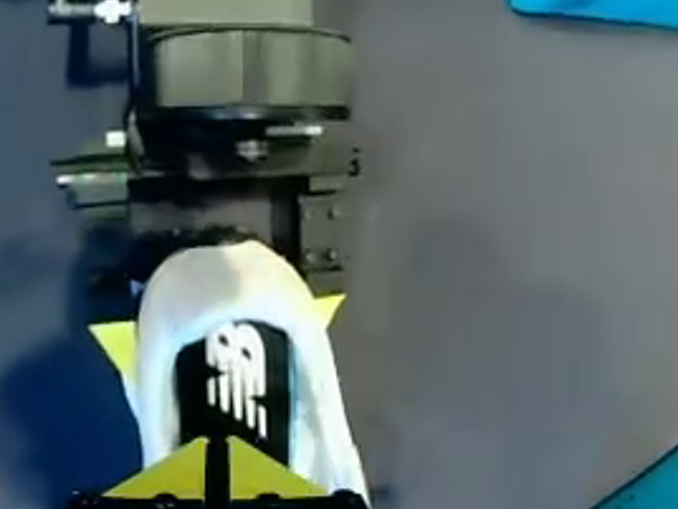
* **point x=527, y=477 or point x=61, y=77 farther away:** Point x=527, y=477.
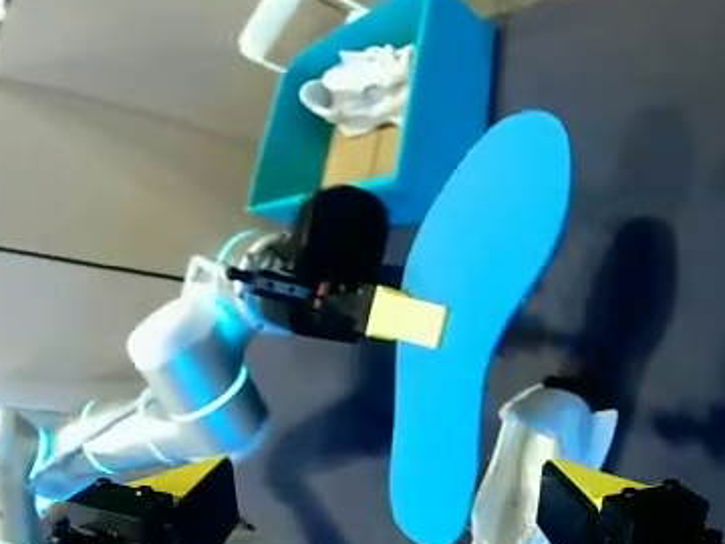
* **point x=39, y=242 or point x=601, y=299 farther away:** Point x=39, y=242.
